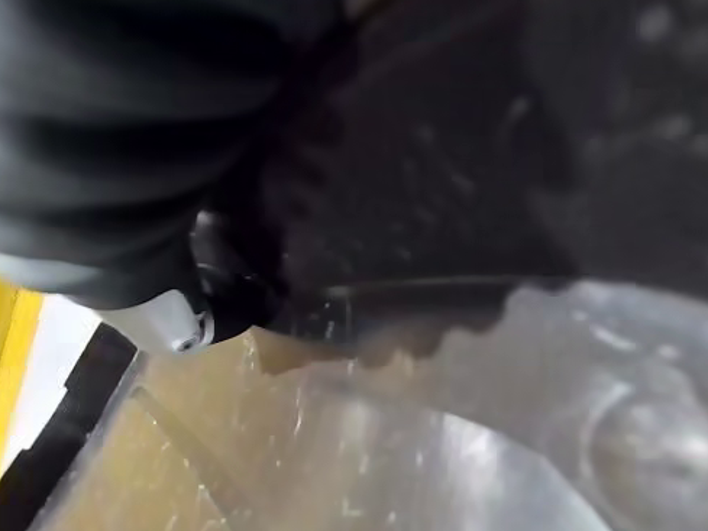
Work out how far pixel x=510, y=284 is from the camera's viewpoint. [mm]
88 millimeters

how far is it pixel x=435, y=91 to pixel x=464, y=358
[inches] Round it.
2 inches

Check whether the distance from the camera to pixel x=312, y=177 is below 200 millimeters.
Yep

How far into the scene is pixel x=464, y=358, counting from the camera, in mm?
89 millimeters

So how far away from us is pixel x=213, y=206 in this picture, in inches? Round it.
4 inches

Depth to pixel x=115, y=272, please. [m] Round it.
0.07 meters

